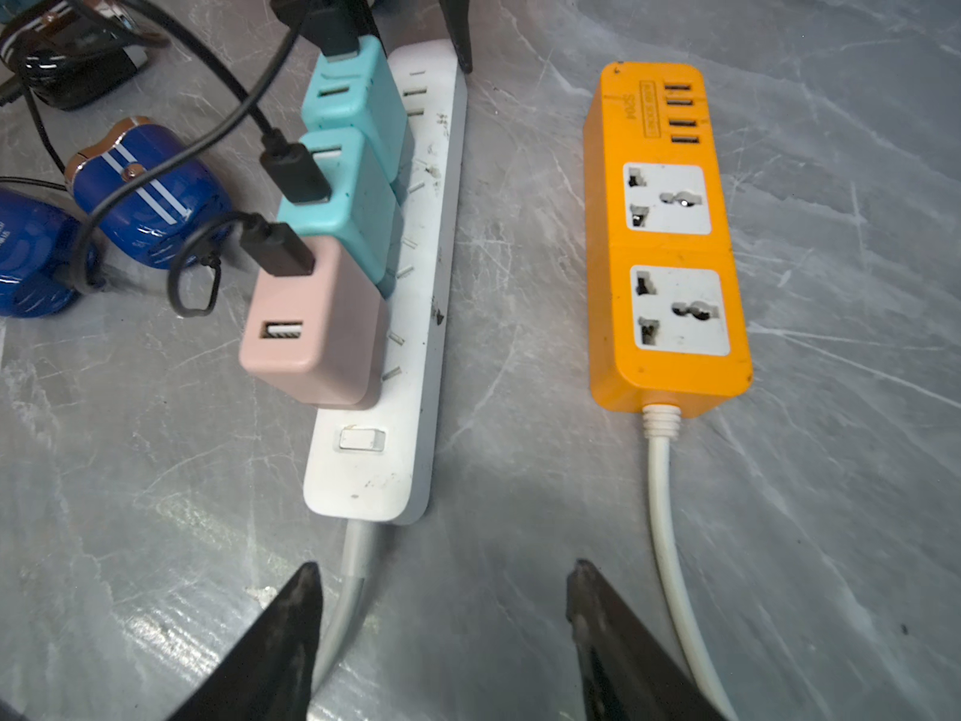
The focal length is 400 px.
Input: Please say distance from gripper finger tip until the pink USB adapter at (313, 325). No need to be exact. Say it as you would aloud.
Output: seventy millimetres
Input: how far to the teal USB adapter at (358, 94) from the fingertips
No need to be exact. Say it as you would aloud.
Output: one hundred forty-nine millimetres
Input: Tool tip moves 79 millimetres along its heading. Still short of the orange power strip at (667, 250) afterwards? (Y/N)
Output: Y
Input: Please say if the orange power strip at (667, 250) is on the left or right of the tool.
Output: right
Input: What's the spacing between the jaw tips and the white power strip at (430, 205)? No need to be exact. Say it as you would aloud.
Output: one hundred forty millimetres
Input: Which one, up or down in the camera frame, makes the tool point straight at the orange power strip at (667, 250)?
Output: up
